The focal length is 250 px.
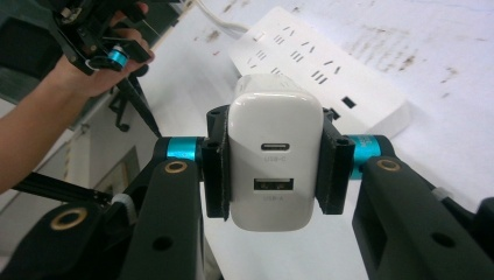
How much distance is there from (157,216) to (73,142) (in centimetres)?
322.7

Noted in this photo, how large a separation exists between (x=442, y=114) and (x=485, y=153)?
0.036m

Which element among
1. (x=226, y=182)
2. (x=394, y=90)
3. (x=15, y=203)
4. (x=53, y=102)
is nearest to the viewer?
(x=226, y=182)

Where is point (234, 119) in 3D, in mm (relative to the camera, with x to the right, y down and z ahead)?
(-4, -7, 90)

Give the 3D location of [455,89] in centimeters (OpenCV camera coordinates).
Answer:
(15.2, -3.7, 18.3)

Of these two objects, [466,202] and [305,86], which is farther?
[305,86]

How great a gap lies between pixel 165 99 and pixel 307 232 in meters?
0.326

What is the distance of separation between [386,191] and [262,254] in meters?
0.166

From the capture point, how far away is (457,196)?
0.155 m

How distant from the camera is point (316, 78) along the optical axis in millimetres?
222

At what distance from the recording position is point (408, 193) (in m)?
0.062

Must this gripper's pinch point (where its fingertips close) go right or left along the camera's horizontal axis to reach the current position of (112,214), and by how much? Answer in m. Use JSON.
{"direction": "left", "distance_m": 0.044}

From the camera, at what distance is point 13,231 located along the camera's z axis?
232.0cm

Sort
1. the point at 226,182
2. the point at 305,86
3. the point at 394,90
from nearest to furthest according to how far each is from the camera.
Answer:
the point at 226,182 < the point at 394,90 < the point at 305,86

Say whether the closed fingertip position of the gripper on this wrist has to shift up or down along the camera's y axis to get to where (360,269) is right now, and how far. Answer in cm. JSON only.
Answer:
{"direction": "down", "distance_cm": 7.8}

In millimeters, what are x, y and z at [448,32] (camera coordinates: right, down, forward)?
(165, -88, 205)

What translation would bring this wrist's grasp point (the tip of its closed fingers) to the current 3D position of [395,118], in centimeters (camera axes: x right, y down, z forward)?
(9.5, -2.1, 6.3)

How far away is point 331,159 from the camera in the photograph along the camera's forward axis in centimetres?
8.5

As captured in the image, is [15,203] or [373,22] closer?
[373,22]

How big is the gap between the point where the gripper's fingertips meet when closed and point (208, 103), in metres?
0.254

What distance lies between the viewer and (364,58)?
0.240 m

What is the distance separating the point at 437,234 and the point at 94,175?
2.354 meters

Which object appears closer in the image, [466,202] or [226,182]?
[226,182]

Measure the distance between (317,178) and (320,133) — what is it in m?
0.018

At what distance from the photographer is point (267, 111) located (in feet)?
0.287

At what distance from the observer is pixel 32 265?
44mm

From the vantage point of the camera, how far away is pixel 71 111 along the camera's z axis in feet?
1.126
